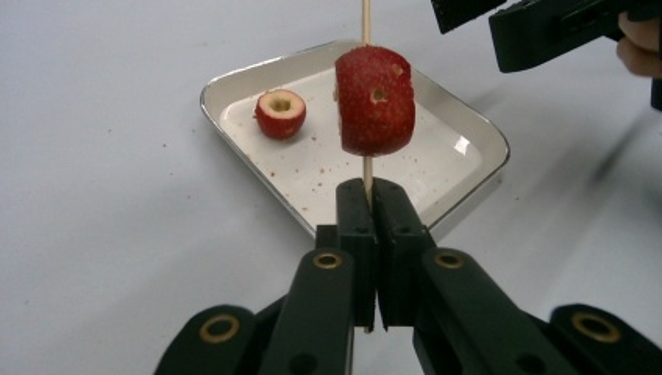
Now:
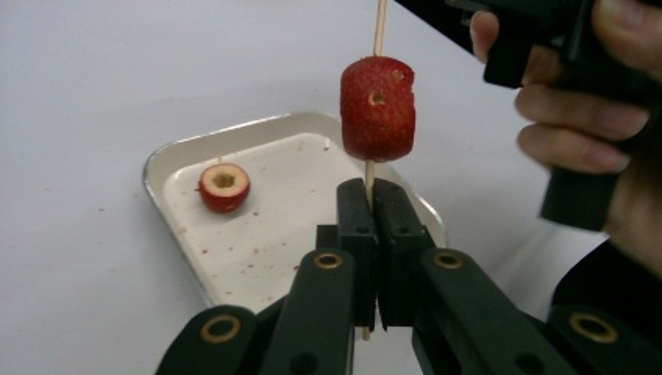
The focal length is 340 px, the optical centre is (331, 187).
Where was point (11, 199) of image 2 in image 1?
[81, 140]
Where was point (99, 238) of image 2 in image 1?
[169, 169]
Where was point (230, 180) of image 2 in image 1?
[285, 105]
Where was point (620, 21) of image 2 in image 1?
out of view
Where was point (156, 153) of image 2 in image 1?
[210, 85]
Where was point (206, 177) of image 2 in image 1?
[263, 102]
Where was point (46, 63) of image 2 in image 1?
[79, 18]
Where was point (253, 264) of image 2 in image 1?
[322, 183]
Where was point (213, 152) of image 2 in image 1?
[260, 86]
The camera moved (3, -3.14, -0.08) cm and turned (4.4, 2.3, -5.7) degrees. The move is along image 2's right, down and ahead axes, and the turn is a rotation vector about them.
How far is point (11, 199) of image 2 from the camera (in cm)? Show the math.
Same point in image 1: (81, 140)
Lens distortion: small
Corrected for the turn = (81, 140) rotated by (-4.4, -2.3, 5.7) degrees = (67, 140)
Disparity in y = 140 − 199 = -59 px
Pixels from centre = 140 − 187 = -47 px
Depth = (focal length × move down − pixels from centre × move ahead) ÷ disparity = (340 × (-3.14) − (-47) × (-0.08)) ÷ (-59) = (-1067.6 − 3.76) ÷ (-59) = -1071.36 ÷ (-59) = 18.2 cm
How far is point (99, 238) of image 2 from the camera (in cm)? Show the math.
Same point in image 1: (169, 169)
Lens distortion: small
Corrected for the turn = (169, 169) rotated by (-4.4, -2.3, 5.7) degrees = (154, 178)
Disparity in y = 178 − 238 = -60 px
Pixels from centre = 178 − 187 = -9 px
Depth = (focal length × move down − pixels from centre × move ahead) ÷ disparity = (340 × (-3.14) − (-9) × (-0.08)) ÷ (-60) = (-1067.6 − 0.72) ÷ (-60) = -1068.32 ÷ (-60) = 17.8 cm
